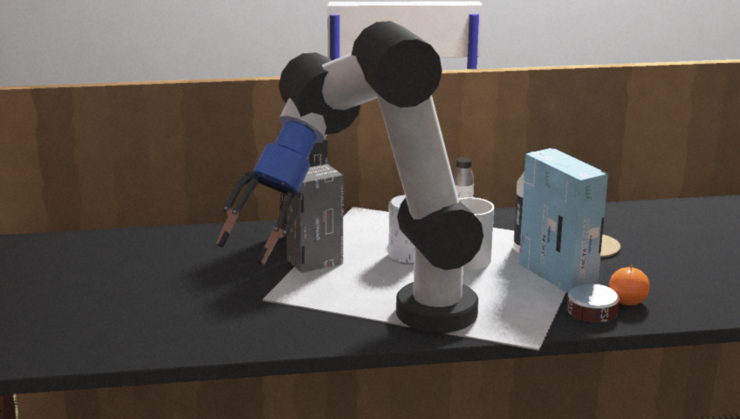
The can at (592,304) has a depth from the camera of 1.99 metres.
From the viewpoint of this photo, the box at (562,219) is 2.06 metres away.
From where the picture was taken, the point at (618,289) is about 2.03 metres away.
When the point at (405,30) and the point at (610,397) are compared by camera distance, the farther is the point at (610,397).
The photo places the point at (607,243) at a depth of 2.28 metres.
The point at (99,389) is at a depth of 2.65 metres.
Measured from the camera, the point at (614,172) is 2.63 metres away.
